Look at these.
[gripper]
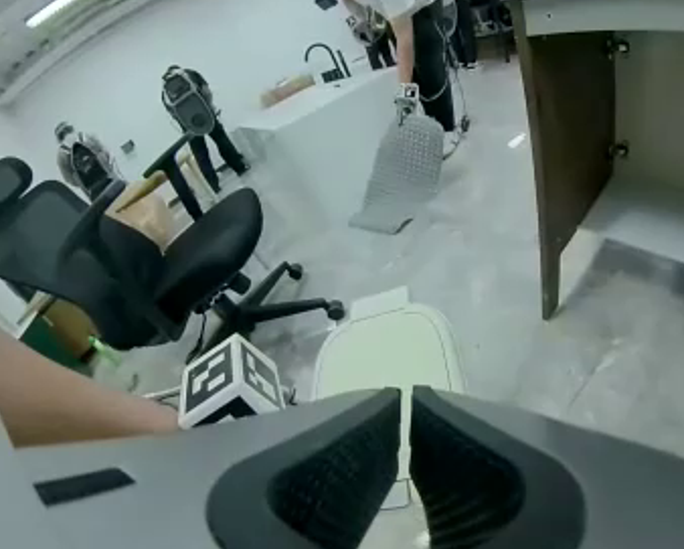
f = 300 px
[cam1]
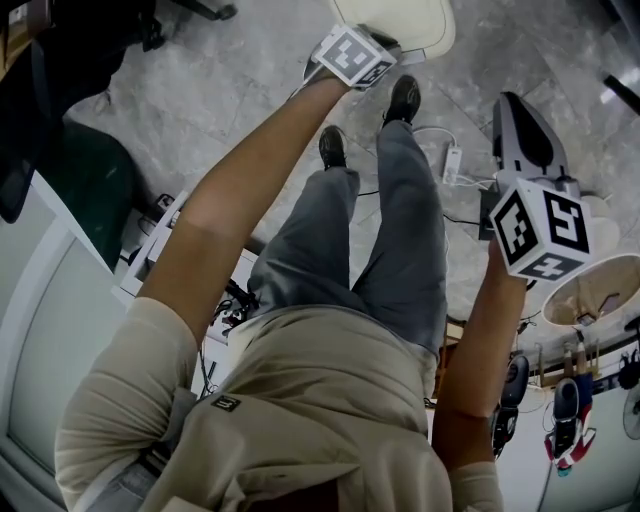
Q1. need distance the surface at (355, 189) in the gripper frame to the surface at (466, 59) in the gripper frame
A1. 2.91 m

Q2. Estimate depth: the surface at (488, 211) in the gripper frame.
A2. 1.12 m

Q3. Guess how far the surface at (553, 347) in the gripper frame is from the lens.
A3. 0.66 m

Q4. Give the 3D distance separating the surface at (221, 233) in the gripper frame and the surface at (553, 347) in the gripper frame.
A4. 0.96 m

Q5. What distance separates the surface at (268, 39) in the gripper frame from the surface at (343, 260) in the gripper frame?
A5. 4.16 m

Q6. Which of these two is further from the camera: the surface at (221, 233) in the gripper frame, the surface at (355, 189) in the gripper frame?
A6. the surface at (355, 189) in the gripper frame

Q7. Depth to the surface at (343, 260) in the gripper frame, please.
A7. 1.37 m

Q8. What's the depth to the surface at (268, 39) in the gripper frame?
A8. 3.71 m

